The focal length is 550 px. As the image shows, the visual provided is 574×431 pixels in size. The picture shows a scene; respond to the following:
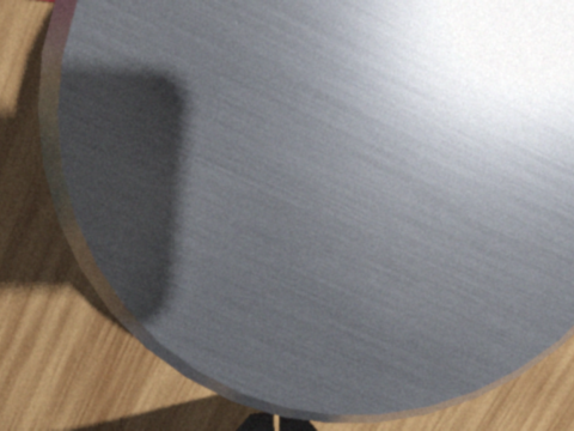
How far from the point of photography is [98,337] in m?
0.111

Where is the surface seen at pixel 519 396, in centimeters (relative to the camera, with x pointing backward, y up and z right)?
(-11.8, -3.9, 4.9)

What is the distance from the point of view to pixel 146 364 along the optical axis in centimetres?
11.3

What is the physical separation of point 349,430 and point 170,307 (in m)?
0.064

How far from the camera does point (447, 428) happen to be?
119mm

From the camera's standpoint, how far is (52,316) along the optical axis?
0.361ft

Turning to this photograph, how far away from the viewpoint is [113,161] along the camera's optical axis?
68 millimetres

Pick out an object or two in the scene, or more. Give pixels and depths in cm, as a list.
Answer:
- can [352,186]: 7.0 cm

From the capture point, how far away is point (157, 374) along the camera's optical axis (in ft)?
0.373

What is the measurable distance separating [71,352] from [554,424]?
0.104m

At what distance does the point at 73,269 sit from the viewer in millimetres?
108

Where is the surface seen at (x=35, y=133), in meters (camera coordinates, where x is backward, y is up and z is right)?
(-0.102, 0.015, -0.047)

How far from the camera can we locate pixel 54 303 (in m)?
0.109

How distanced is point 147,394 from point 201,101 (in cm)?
7.3
